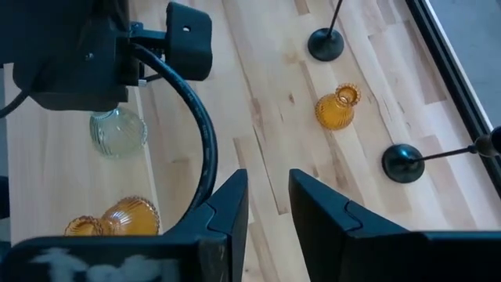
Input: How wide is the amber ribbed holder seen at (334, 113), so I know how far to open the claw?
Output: Around 6.2 cm across.
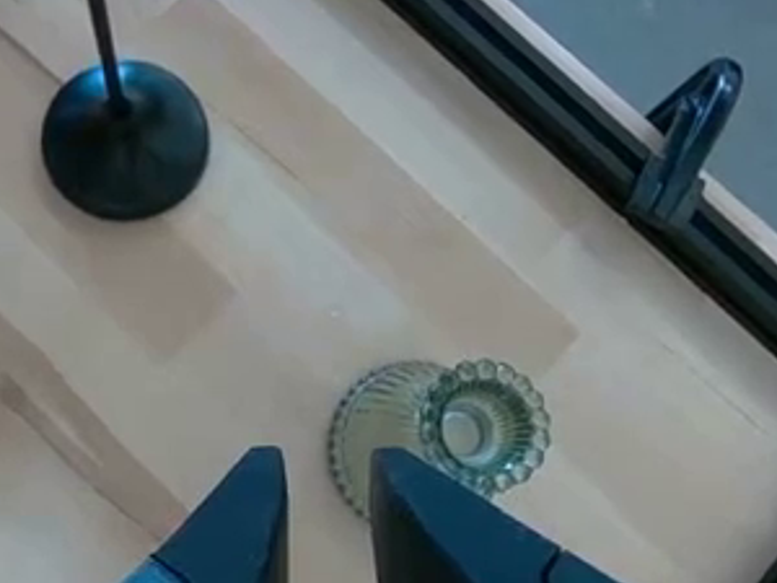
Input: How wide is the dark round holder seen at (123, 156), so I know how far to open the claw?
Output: Around 6.7 cm across.
